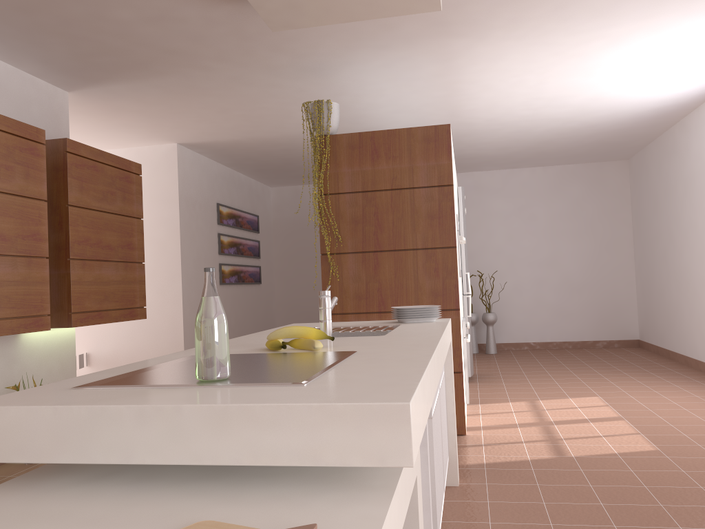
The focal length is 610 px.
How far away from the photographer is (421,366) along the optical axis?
1354 millimetres

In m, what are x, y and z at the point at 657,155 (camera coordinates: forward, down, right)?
(6.93, -1.24, 3.47)

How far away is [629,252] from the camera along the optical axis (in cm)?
814

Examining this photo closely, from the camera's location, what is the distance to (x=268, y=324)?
8.68m

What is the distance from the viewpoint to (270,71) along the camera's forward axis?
4.26 metres

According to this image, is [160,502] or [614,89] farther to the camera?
[614,89]

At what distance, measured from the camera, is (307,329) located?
1.83 metres

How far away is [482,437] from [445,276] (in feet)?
3.38

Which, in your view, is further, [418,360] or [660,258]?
[660,258]

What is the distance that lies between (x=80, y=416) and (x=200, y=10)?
9.14 feet

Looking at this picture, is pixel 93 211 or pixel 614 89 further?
pixel 614 89

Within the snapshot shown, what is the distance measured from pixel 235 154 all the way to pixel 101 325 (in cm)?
231

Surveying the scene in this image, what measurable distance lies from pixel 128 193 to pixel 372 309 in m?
2.05

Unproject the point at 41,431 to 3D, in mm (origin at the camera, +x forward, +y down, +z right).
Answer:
(1064, 291, -542)

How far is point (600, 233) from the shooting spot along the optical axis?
822 cm

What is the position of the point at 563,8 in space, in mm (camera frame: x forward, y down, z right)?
(3461, -1450, 1196)

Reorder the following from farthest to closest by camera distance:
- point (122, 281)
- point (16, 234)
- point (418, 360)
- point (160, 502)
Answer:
point (122, 281) → point (16, 234) → point (418, 360) → point (160, 502)

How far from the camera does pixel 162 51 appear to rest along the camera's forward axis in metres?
3.82

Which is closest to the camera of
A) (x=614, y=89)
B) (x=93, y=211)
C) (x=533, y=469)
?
(x=533, y=469)

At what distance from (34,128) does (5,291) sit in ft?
3.24

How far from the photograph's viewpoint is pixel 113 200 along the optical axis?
434 cm

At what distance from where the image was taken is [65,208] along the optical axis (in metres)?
3.85

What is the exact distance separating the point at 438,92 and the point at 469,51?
0.86m
